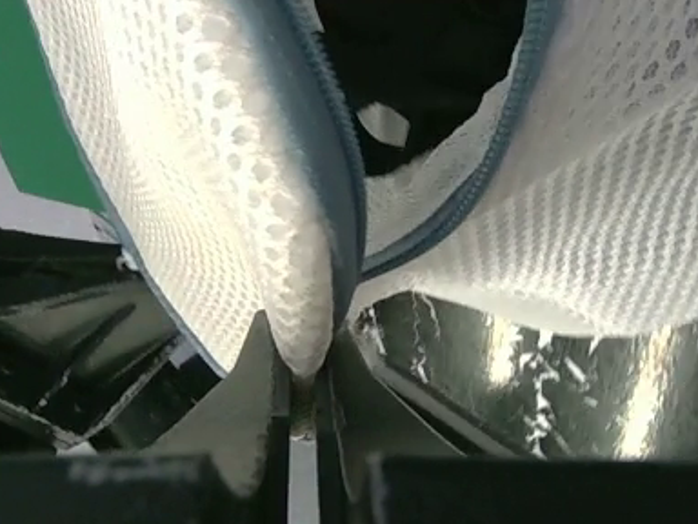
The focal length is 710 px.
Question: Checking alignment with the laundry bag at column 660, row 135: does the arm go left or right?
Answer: Right.

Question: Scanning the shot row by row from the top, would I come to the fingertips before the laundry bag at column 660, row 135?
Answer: No.

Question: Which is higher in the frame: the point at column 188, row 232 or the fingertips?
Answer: The point at column 188, row 232.

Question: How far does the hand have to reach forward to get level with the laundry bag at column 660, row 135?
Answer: 2.6 centimeters.

